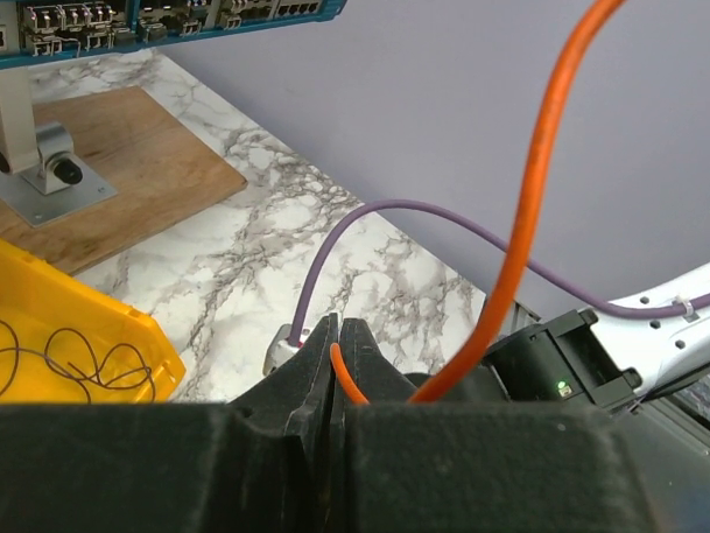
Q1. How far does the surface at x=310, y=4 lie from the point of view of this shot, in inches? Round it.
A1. 16

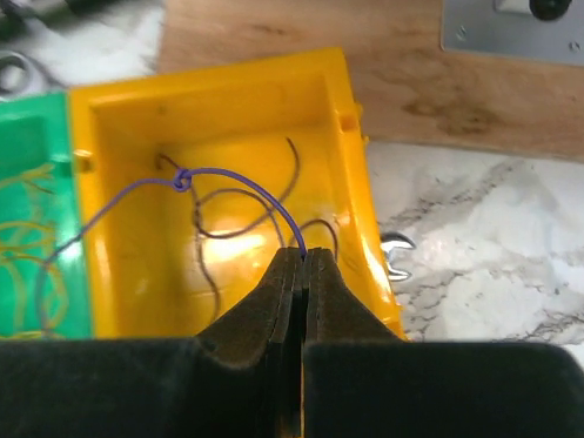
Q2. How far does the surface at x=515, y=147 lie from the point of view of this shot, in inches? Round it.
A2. 11

